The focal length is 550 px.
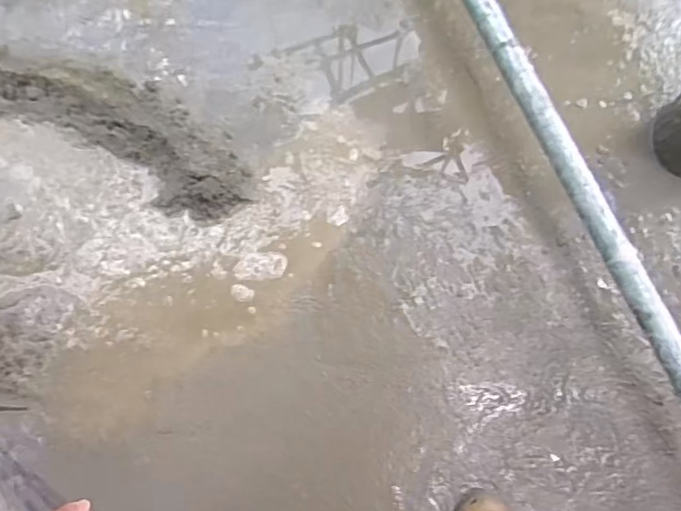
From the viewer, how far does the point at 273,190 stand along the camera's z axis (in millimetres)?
1104

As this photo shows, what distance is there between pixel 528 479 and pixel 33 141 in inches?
44.96

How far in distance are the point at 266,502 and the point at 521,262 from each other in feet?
2.17

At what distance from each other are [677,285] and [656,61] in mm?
440

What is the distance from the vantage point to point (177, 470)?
38.54 inches

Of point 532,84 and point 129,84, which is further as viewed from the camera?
point 129,84

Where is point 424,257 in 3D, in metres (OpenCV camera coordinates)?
(0.157, 0.013, 1.078)

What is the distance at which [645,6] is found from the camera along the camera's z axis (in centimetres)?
118.5

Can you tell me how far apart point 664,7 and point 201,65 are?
92.0cm

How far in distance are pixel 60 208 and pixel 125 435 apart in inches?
18.03

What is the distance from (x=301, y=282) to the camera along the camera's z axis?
1066mm

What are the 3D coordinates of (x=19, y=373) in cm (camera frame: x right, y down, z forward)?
(-60.9, 22.8, 99.4)

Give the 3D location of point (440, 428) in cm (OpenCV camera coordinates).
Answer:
(18.4, 32.9, 100.2)

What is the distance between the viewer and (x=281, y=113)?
45.17 inches

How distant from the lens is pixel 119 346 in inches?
40.25

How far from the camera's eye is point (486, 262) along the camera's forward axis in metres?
1.08

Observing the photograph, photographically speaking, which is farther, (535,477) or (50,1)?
(50,1)

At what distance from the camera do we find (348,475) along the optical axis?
0.98 m

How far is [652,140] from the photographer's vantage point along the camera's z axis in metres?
1.13

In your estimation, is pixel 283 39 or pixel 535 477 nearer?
pixel 535 477

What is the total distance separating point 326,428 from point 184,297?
0.37 m
